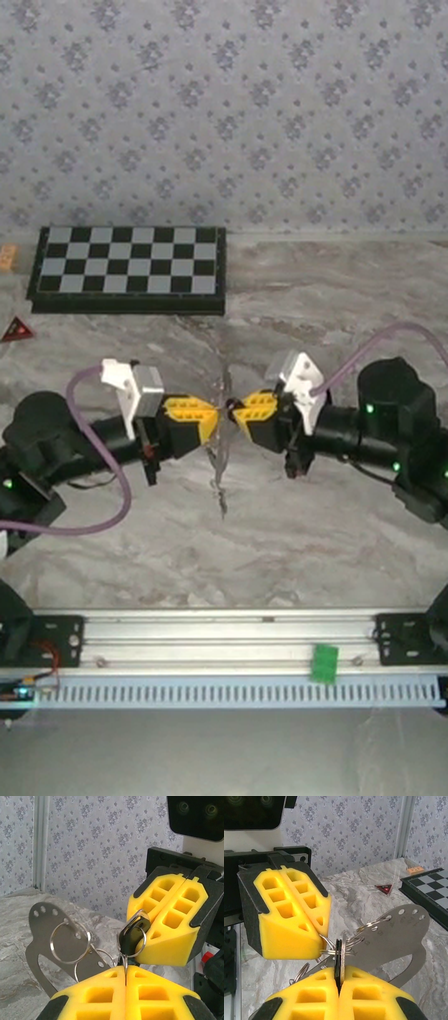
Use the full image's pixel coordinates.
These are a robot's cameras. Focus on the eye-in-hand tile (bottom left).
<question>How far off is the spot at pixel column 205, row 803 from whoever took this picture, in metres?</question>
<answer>I'd estimate 0.107 metres.</answer>
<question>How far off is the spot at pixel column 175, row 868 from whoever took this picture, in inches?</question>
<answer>I'd estimate 5.4 inches.</answer>
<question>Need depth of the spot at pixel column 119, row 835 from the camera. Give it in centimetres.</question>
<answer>Approximately 69.8 centimetres.</answer>
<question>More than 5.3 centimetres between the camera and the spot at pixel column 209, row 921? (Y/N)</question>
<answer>Y</answer>
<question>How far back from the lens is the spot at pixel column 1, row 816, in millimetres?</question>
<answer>It's 638 millimetres away.</answer>
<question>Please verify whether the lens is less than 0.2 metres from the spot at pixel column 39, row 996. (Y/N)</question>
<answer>N</answer>
